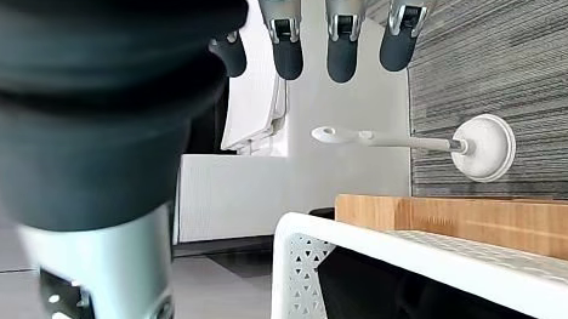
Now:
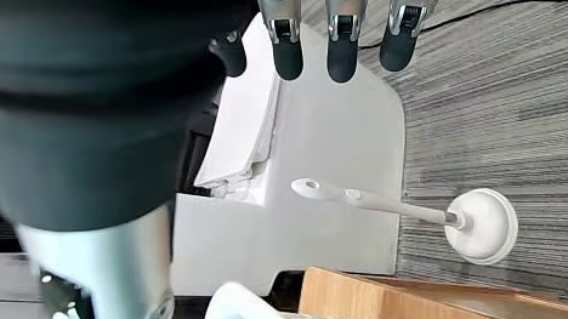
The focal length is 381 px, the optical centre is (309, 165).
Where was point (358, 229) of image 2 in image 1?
[374, 166]
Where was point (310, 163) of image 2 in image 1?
[323, 113]
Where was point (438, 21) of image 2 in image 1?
out of view
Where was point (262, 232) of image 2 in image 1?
[291, 179]
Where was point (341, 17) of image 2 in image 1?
on the gripper
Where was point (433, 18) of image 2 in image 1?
out of view
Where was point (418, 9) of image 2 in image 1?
on the gripper
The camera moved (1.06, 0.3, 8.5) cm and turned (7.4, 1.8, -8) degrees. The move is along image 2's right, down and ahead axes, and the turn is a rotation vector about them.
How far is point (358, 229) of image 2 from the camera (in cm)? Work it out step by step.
Same point in image 1: (374, 166)
Lens distortion: small
With the camera's turn undone = (374, 166) rotated by (-7.4, -1.8, 8) degrees = (358, 224)
Disparity in y = 224 − 229 = -5 px, too small to triangulate
Estimated depth ≈ 73.5 cm
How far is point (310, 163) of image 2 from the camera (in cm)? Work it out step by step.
Same point in image 1: (323, 113)
Lens distortion: small
With the camera's turn undone = (323, 113) rotated by (-7.4, -1.8, 8) degrees = (315, 164)
Disparity in x = 315 − 310 = 5 px, too small to triangulate
Estimated depth ≈ 69.6 cm
